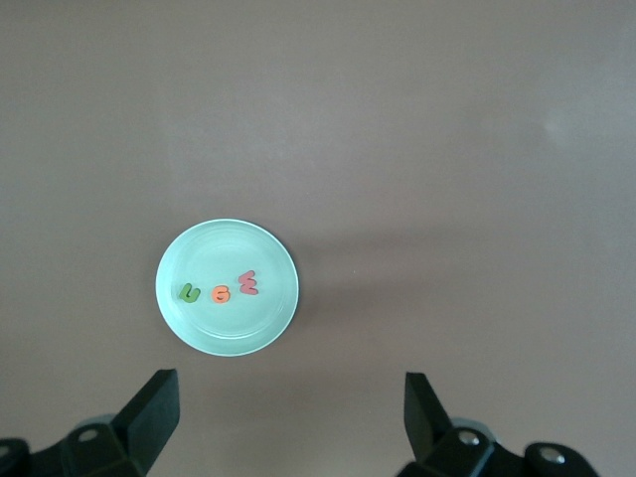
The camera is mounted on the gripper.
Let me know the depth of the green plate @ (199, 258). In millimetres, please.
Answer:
553 mm.
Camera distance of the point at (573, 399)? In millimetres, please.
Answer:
I'd estimate 610 mm.
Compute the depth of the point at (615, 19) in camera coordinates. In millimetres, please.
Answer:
It's 537 mm away.
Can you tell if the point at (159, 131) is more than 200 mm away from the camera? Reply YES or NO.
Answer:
YES
